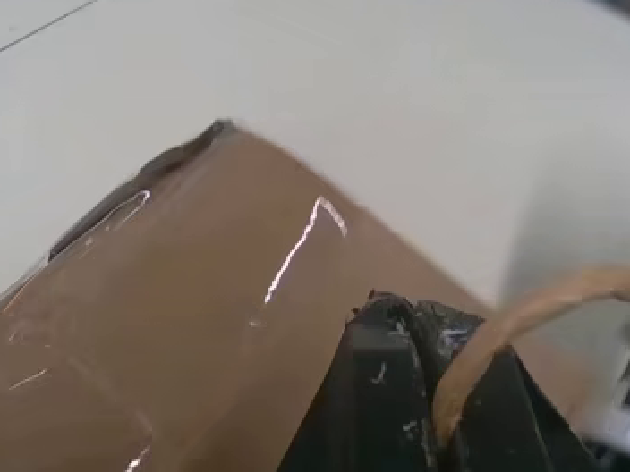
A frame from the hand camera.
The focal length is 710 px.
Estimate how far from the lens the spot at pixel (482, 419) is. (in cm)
6.5 centimetres.
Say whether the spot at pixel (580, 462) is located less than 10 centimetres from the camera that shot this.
Yes.
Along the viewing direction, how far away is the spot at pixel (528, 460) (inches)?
2.4 inches.
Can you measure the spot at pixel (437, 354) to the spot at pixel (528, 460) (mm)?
16 millimetres.
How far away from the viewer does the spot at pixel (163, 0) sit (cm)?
38.4 centimetres.
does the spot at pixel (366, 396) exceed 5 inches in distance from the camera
No.
